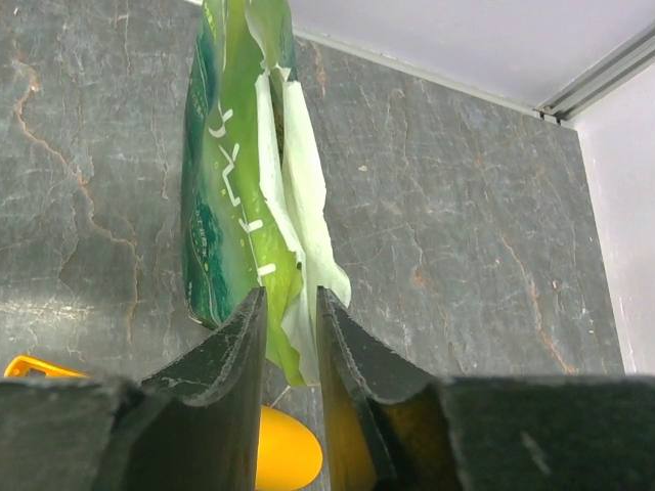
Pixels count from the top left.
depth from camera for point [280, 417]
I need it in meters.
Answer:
Along the camera's viewing axis, point [280, 417] is 0.338 meters out.
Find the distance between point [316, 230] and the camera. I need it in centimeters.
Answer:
Looking through the camera, point [316, 230] is about 15.8 centimeters away.
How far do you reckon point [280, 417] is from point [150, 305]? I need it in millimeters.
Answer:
As the crow flies, point [280, 417] to point [150, 305] is 134 millimeters.
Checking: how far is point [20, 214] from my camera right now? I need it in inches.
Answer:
Seen from the camera, point [20, 214] lies at a depth of 12.7 inches.
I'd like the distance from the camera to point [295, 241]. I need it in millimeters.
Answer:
The camera is separated from point [295, 241] by 158 millimeters.
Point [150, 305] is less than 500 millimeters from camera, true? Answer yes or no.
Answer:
yes
